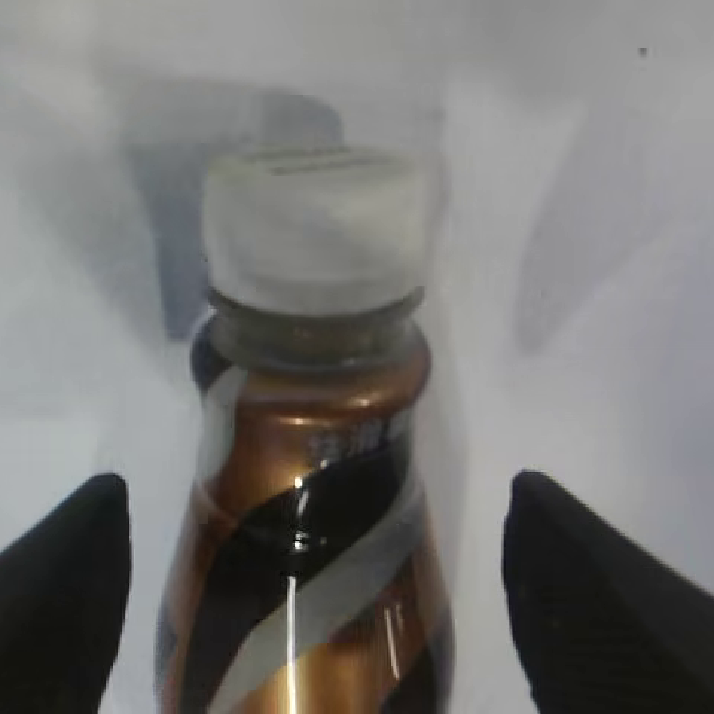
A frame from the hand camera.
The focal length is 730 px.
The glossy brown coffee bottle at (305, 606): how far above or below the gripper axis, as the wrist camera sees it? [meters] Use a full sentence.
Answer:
The up/down move of the end effector in its own frame that lines it up with the glossy brown coffee bottle at (305, 606) is 0.005 metres down.
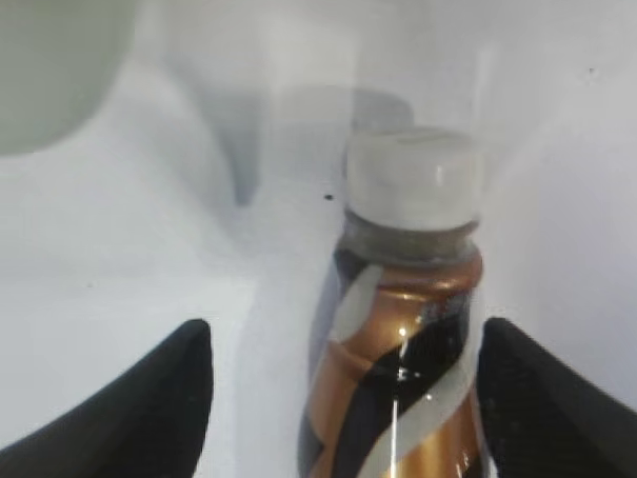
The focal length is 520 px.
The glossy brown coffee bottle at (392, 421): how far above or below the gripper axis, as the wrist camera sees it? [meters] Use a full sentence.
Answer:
The up/down move of the end effector in its own frame that lines it up with the glossy brown coffee bottle at (392, 421) is 0.019 metres down.
